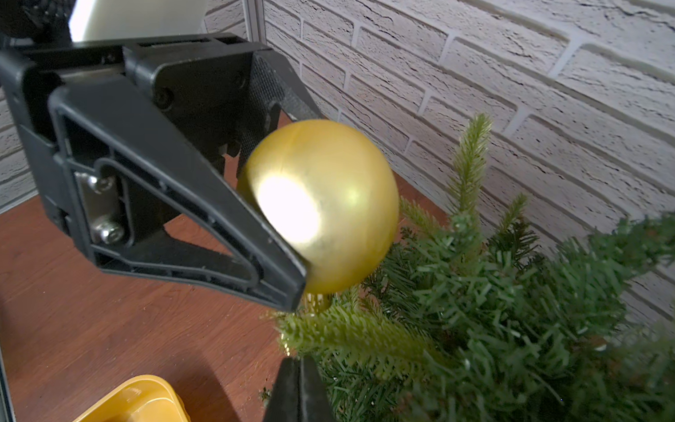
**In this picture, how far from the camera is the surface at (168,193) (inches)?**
3.3in

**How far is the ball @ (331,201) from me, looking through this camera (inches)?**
3.6in

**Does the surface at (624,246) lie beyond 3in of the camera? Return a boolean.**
true

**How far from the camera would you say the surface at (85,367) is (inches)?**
15.6in

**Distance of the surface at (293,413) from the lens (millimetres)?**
70mm

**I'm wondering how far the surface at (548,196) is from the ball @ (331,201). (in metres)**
0.469m

